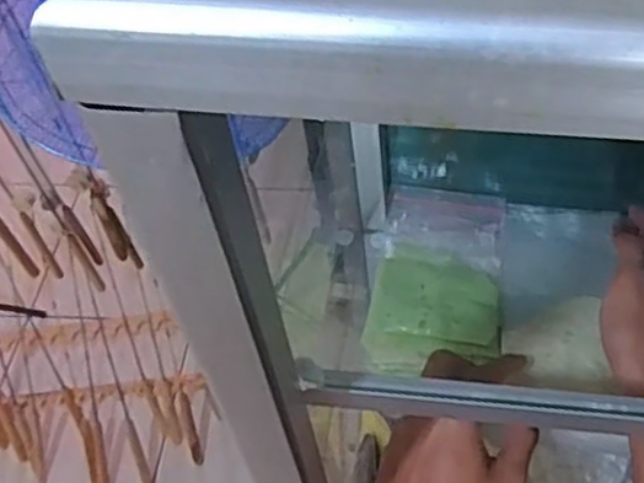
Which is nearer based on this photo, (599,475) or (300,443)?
(300,443)

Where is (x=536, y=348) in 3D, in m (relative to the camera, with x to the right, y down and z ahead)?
(0.158, 0.078, 0.572)

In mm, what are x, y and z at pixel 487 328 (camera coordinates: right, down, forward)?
(124, 64, 582)

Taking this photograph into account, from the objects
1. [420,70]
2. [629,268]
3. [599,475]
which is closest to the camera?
[420,70]

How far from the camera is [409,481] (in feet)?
1.602

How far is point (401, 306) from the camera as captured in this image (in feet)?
1.975

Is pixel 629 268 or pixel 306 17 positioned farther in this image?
pixel 629 268

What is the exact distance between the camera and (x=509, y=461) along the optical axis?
1.627 feet

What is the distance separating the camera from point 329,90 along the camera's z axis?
18.4cm

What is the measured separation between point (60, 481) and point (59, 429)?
3.88 inches

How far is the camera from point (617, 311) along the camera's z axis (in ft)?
1.608

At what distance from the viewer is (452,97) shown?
17.8 centimetres

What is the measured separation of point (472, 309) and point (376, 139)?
0.151 meters

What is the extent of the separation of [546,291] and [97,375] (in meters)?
1.205

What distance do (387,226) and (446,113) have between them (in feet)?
1.568

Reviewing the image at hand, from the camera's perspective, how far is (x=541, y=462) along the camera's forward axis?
2.141 feet

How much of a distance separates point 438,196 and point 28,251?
968 millimetres

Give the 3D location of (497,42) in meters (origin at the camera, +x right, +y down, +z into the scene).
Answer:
(0.039, -0.044, 0.165)

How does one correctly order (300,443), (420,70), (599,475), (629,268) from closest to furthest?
(420,70) < (300,443) < (629,268) < (599,475)

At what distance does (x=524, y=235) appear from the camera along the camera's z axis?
0.641 meters

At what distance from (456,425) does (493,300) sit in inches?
5.55

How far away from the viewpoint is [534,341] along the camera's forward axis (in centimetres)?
57.7

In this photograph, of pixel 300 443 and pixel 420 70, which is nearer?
pixel 420 70
